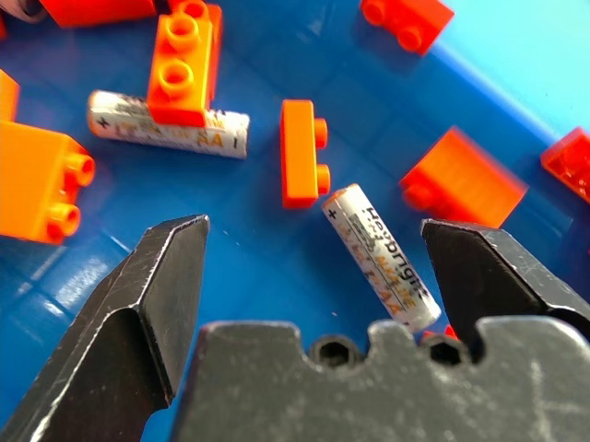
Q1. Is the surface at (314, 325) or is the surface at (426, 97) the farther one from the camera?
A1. The surface at (426, 97)

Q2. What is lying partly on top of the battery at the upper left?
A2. An orange toy brick.

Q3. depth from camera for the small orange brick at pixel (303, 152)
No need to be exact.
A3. Approximately 13 cm

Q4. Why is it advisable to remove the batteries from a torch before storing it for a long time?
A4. Batteries left inside may leak and corrode the contacts.

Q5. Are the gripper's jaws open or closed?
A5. They are open.

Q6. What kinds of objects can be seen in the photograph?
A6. Toy bricks, batteries and a gripper.

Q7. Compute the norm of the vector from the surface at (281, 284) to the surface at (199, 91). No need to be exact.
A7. Approximately 7 cm

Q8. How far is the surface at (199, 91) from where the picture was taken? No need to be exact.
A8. Approximately 12 cm

